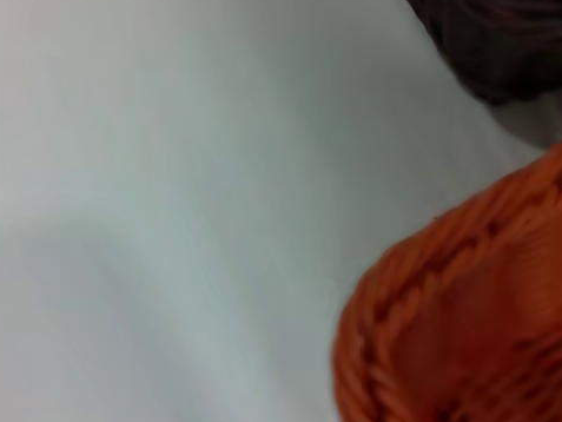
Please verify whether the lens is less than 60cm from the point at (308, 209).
Yes.

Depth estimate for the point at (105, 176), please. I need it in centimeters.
28.9cm.

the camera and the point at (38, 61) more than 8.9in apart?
Yes.

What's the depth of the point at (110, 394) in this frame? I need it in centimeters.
26.7cm.

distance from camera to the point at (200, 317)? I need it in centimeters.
27.2cm.

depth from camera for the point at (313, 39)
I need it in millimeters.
303mm.

